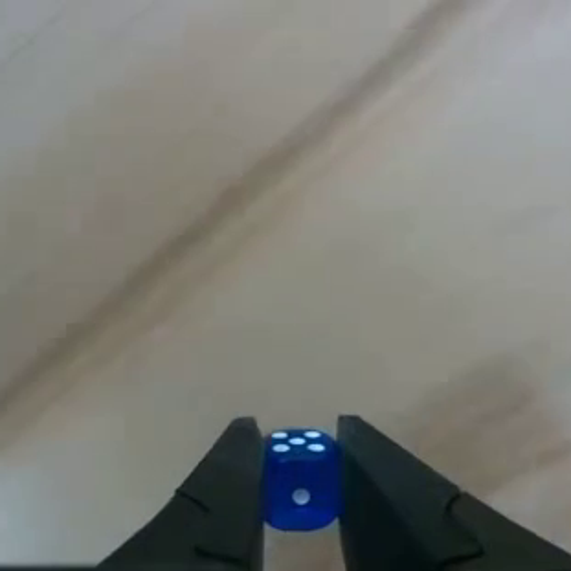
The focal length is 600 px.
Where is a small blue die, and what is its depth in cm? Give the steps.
Location: (298, 481)
Endpoints: (303, 428), (303, 531)
Apparent span = 531 − 428 = 103 px
True span ≈ 1.7 cm
Depth = focal length × true span / apparent span = 600 × 1.7 / 103 = 9.9 cm
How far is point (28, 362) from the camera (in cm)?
11.4
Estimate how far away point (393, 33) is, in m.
0.109
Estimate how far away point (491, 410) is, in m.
0.125
